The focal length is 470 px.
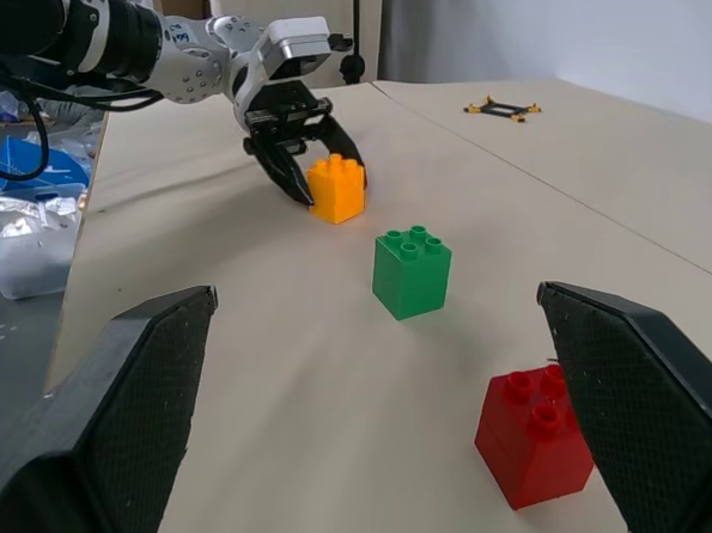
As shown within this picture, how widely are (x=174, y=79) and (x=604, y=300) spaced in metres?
0.37

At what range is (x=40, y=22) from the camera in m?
0.26

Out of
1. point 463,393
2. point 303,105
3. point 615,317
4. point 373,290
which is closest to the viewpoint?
point 615,317

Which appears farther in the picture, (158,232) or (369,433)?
(158,232)

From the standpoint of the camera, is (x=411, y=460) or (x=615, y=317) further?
(x=411, y=460)

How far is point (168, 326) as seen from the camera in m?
0.08

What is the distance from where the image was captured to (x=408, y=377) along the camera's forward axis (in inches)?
9.16

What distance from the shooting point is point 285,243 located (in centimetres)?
33.5

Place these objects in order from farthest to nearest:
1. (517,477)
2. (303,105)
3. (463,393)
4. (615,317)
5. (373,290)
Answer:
(303,105), (373,290), (463,393), (517,477), (615,317)

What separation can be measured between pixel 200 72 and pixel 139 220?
0.13 meters

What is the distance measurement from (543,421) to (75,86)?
359mm

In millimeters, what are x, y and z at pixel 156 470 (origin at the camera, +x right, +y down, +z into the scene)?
(-30, 31, 71)

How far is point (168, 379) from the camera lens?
0.251 ft

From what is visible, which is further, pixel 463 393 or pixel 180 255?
pixel 180 255

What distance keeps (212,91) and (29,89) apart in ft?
0.44

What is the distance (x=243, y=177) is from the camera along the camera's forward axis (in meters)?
0.43

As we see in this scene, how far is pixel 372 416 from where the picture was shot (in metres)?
0.21

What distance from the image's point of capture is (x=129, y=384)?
65mm

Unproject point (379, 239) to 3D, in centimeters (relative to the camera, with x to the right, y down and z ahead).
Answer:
(1.4, -1.5, 27.1)

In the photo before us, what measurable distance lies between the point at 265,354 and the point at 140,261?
5.07 inches

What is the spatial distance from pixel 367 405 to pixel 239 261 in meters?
0.14

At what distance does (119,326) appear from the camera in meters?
0.07

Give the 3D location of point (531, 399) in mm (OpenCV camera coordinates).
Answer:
(63, 48, 168)
